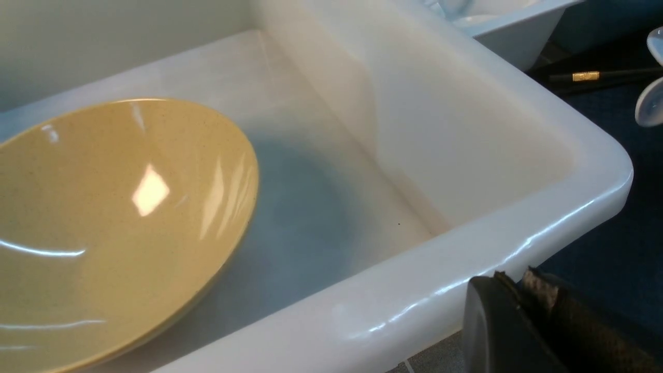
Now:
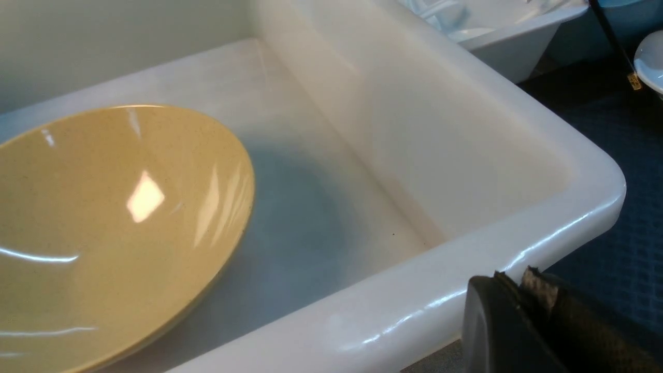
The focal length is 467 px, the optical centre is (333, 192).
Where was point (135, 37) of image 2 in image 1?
[137, 31]
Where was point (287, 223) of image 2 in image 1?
[292, 214]
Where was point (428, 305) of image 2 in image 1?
[434, 293]
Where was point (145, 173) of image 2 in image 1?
[150, 166]
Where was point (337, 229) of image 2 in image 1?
[343, 220]
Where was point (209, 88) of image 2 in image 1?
[211, 80]
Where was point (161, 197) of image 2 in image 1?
[167, 190]
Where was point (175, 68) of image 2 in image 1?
[177, 61]
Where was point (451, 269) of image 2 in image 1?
[457, 257]
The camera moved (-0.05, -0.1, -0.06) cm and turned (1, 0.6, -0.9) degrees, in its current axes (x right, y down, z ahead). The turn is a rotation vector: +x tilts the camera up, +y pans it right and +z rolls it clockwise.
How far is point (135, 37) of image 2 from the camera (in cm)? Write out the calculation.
In image 1: (137, 31)
Lens distortion: small
With the camera's turn undone = (137, 31) rotated by (-1, -0.6, 0.9) degrees = (135, 36)
Disparity in y = 36 − 37 = -1 px, too small to triangulate
Depth ≈ 53.4 cm
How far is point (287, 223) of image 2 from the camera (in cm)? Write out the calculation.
In image 1: (292, 214)
Lens distortion: small
With the camera's turn undone = (292, 214) rotated by (-1, -0.6, 0.9) degrees = (287, 222)
Disparity in y = 222 − 223 = -1 px, too small to triangulate
Depth ≈ 38.5 cm
